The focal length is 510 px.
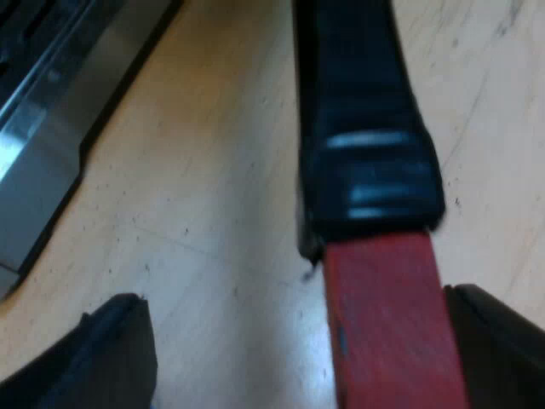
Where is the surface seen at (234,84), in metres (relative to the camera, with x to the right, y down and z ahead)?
(-0.026, -0.077, 0.299)

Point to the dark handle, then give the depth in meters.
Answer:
(366, 128), 0.098 meters

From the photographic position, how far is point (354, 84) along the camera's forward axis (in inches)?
4.08

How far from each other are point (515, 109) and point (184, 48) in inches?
7.65

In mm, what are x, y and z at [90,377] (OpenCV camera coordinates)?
(-32, 28, 89)

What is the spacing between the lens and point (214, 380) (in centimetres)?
23.9

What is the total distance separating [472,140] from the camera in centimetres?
28.9

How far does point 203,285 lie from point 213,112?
100 mm

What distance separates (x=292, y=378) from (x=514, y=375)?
0.165 meters

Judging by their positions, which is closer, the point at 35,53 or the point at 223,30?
the point at 35,53

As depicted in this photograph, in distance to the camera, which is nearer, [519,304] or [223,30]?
[519,304]

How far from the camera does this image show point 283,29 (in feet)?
1.027

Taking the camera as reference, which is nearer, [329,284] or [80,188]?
[329,284]

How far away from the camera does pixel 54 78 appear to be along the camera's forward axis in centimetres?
23.6

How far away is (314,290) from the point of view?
25.6 centimetres

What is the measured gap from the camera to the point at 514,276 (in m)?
0.261

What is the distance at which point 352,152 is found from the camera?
9.6cm

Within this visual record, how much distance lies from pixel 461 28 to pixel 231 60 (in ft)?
0.463
